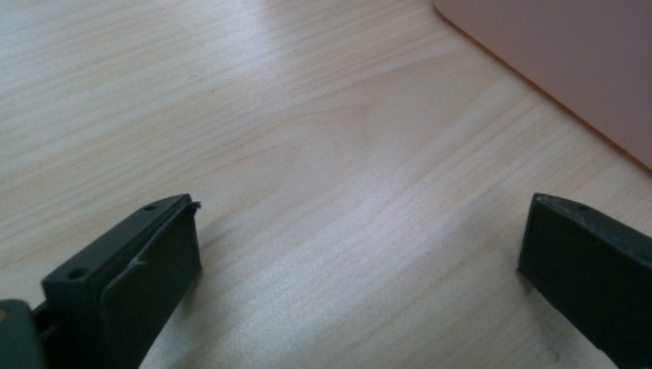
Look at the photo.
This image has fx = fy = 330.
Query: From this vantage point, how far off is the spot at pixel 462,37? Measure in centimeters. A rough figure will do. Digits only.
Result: 14
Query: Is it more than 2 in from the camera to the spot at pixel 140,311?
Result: yes
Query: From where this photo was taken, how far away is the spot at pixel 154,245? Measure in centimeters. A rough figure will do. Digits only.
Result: 7
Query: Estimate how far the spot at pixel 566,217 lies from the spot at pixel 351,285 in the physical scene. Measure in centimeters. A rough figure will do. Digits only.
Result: 6
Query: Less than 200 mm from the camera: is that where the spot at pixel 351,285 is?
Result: yes
